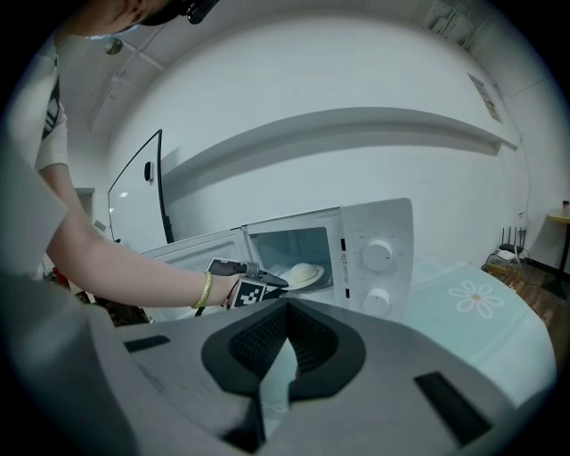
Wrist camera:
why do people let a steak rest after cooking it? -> resting helps the meat hold on to its juices when it's cut.
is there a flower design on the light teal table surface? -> yes, there's a white flower on it.
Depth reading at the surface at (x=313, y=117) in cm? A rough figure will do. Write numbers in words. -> Fifty-nine centimetres
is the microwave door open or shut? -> the microwave door is open.
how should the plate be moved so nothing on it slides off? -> keep it level and move slowly
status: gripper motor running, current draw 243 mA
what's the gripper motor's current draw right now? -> it's drawing 243 mA.
